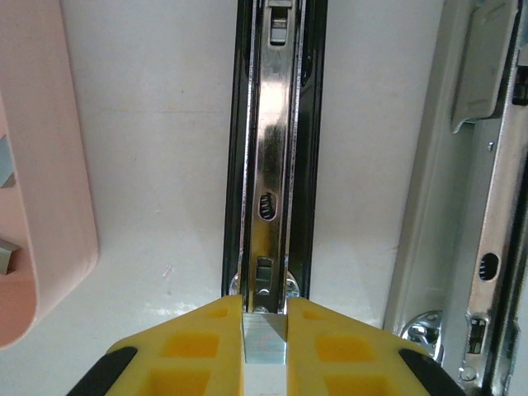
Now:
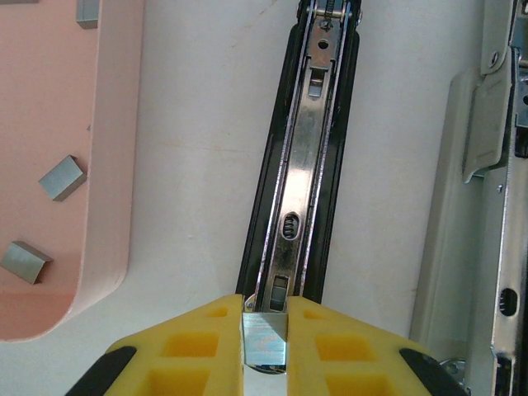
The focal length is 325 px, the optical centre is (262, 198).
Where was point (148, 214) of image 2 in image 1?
[108, 191]
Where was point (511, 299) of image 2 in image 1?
[492, 265]
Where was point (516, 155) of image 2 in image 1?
[514, 101]
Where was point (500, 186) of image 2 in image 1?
[491, 144]
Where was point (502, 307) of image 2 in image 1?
[481, 271]
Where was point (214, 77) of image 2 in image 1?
[155, 19]
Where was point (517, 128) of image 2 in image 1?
[519, 67]
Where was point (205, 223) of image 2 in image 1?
[171, 197]
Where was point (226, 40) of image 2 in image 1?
out of view
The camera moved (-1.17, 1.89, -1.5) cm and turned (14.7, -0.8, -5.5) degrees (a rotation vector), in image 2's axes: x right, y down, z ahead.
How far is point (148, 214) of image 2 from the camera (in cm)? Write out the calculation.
In image 1: (108, 191)
Lens distortion: small
With the camera's turn undone = (108, 191) rotated by (-14.7, 0.8, 5.5) degrees = (108, 260)
Parallax in y = 260 − 214 = 46 px
Pixels from centre = 260 − 198 = 62 px
Depth = (focal length × move down − pixels from centre × move ahead) ÷ parallax = (325 × 1.89 − 62 × (-1.5)) ÷ 46 = (614.25 − (-93)) ÷ 46 = 707.25 ÷ 46 = 15.4 cm
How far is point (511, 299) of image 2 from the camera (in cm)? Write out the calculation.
In image 1: (492, 265)
Lens distortion: small
With the camera's turn undone = (492, 265) rotated by (-14.7, 0.8, 5.5) degrees = (511, 386)
Parallax in y = 386 − 299 = 87 px
Pixels from centre = 386 − 198 = 188 px
Depth = (focal length × move down − pixels from centre × move ahead) ÷ parallax = (325 × 1.89 − 188 × (-1.5)) ÷ 87 = (614.25 − (-282)) ÷ 87 = 896.25 ÷ 87 = 10.3 cm
